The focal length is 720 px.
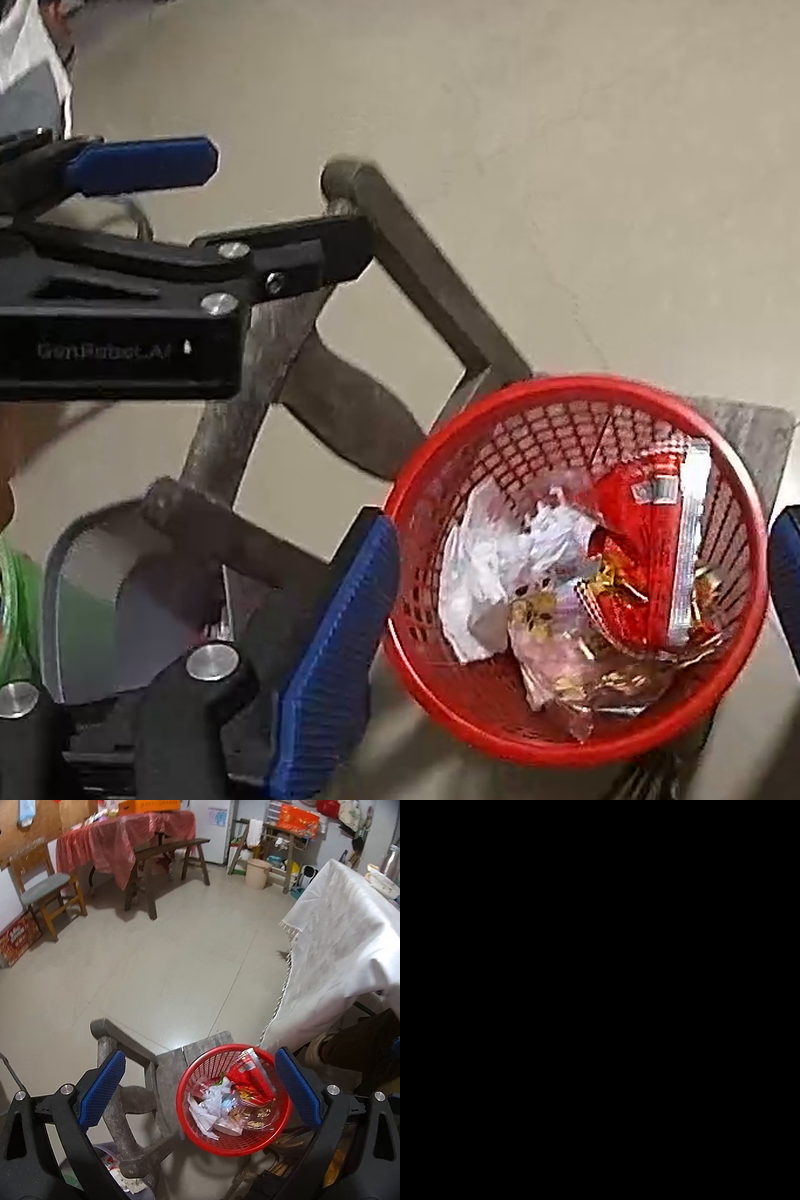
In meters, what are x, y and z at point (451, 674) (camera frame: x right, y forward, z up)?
(0.022, 0.379, -0.150)

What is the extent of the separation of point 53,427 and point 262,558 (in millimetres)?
1006

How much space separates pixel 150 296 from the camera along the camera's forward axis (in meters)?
0.14

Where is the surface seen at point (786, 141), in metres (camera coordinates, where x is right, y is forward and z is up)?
(0.564, 0.918, 0.389)

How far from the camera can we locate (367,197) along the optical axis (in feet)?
1.38

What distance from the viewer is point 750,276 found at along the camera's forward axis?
85.0 cm

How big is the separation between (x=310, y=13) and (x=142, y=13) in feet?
2.76

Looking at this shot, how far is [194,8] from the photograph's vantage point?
185.0cm

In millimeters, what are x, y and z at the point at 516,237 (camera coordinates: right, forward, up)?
(165, 1016, 234)

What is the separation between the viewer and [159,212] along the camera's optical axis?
1398mm

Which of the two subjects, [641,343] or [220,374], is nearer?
[220,374]

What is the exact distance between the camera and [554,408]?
414mm

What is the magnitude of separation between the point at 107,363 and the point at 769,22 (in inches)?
51.82

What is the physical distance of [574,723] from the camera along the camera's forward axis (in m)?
0.36

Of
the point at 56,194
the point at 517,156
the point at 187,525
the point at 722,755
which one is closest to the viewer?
the point at 56,194

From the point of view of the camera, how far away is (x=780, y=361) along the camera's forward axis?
78.7 centimetres

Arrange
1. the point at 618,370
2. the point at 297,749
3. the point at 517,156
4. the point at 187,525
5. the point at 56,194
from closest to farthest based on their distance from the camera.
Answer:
the point at 297,749, the point at 56,194, the point at 187,525, the point at 618,370, the point at 517,156

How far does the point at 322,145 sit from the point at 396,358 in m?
0.52

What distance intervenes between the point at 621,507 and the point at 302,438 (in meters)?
0.68

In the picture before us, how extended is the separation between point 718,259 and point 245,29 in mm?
1362

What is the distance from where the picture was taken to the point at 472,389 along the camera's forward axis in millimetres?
564

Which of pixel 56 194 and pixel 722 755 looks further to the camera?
pixel 722 755

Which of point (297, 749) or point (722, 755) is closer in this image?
point (297, 749)
